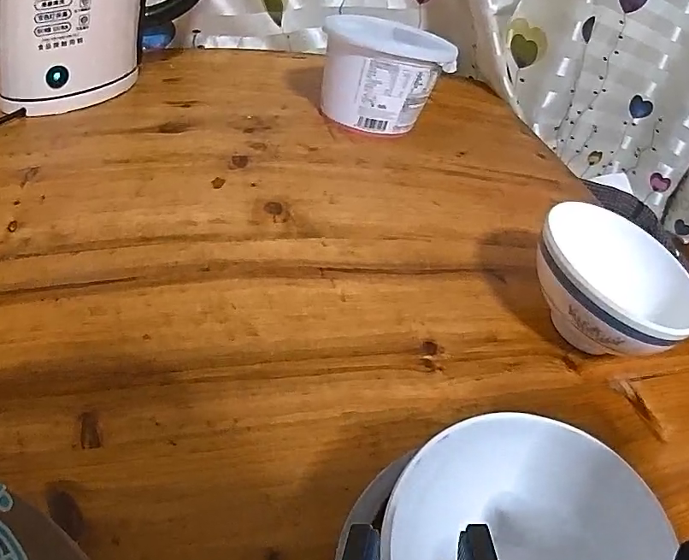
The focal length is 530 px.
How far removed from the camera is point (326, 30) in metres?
0.412

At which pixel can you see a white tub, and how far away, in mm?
(384, 74), 411 mm

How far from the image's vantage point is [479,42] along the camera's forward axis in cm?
60.6

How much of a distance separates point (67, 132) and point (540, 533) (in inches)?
17.06

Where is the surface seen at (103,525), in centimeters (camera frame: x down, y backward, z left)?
(8.8, -17.2, 9.7)

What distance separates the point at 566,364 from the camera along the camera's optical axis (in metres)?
0.289

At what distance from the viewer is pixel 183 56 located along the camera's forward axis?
54.5 cm

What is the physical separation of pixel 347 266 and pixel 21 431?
7.81 inches

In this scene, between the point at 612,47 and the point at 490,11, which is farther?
the point at 612,47

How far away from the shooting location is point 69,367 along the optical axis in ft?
0.732

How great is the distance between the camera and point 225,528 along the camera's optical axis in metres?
0.182

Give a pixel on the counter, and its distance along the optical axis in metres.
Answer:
(161,262), 0.286 metres

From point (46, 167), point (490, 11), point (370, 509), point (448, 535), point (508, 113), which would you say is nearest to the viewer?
point (448, 535)

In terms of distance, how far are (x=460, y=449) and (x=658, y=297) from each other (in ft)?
0.739

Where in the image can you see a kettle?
(76, 6)

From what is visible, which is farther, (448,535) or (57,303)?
(57,303)

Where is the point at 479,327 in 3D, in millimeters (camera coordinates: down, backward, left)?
(26, -297, -78)

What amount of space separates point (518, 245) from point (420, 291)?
11.0cm

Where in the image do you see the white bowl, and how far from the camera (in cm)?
(555, 519), 15.3 cm

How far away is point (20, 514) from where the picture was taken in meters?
0.137

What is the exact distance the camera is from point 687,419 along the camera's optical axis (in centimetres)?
27.7
